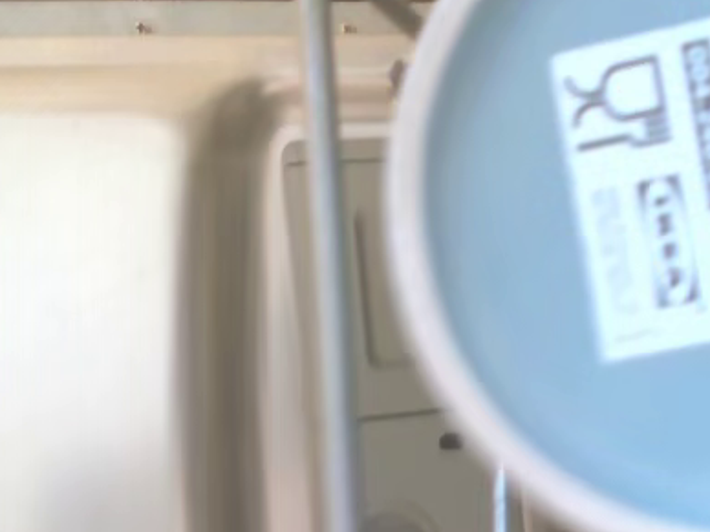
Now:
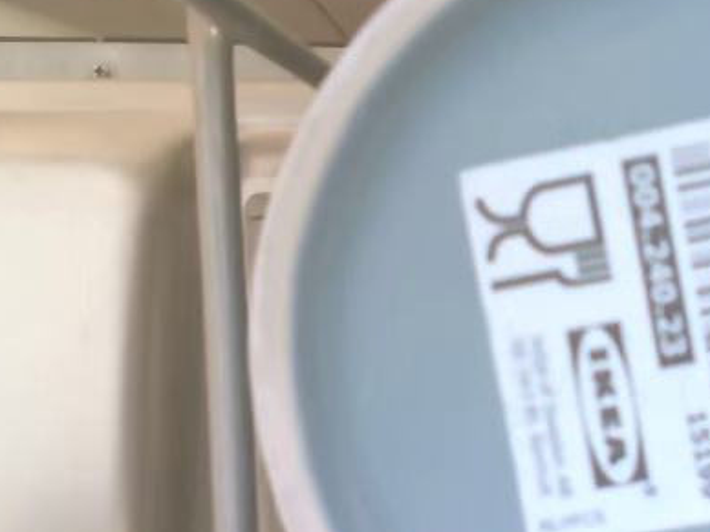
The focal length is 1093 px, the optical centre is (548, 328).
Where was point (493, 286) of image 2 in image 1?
[577, 148]
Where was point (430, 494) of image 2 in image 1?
[529, 313]
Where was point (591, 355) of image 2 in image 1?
[656, 202]
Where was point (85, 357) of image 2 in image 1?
[138, 295]
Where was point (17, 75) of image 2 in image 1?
[61, 32]
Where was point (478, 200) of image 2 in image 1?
[566, 79]
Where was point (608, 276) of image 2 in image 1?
[669, 138]
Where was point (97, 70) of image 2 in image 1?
[139, 26]
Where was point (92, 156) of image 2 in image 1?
[140, 105]
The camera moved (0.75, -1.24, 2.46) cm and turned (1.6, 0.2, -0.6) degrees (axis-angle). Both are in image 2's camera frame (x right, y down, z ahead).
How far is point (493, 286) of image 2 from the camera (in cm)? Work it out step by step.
In image 1: (577, 148)
Lens distortion: small
Corrected for the turn = (577, 148) rotated by (-1.6, -0.2, 0.6) degrees = (575, 180)
Disparity in y = 180 − 286 = -106 px
Pixels from centre = 180 − 328 = -148 px
Depth = (focal length × move down − pixels from centre × move ahead) / disparity = (1093 × (-1.24) − (-148) × 2.46) / (-106) = (-1355.32 − (-364.08)) / (-106) = -991.24 / (-106) = 9.4 cm
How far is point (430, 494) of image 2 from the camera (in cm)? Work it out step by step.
In image 1: (529, 313)
Lens distortion: small
Corrected for the turn = (529, 313) rotated by (-1.6, -0.2, 0.6) degrees = (525, 343)
Disparity in y = 343 − 494 = -151 px
Pixels from centre = 343 − 328 = 15 px
Depth = (focal length × move down − pixels from centre × move ahead) / disparity = (1093 × (-1.24) − 15 × 2.46) / (-151) = (-1355.32 − 36.9) / (-151) = -1392.22 / (-151) = 9.2 cm
